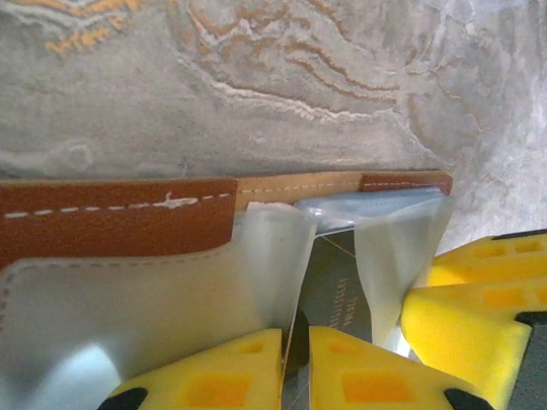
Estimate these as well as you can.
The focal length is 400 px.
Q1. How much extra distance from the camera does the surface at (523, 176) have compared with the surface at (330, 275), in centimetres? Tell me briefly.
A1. Around 13.2 centimetres, I think.

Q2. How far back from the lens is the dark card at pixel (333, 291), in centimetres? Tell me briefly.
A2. I'd say 9.3 centimetres.

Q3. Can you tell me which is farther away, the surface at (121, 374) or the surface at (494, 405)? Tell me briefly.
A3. The surface at (494, 405), I'd say.

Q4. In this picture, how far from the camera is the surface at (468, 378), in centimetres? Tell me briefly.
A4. Roughly 10.2 centimetres from the viewpoint.

